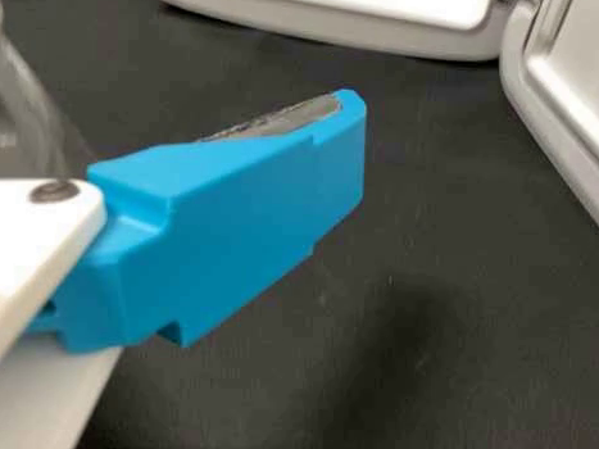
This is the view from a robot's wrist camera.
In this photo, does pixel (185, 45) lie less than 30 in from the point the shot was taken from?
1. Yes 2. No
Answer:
1
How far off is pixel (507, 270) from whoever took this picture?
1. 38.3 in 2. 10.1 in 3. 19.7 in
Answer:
2
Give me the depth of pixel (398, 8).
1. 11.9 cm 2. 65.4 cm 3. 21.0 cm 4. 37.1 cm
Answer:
4
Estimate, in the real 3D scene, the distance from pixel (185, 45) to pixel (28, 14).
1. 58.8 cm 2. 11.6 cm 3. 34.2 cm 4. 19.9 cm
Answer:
2
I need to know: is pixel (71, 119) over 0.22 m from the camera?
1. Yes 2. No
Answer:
1
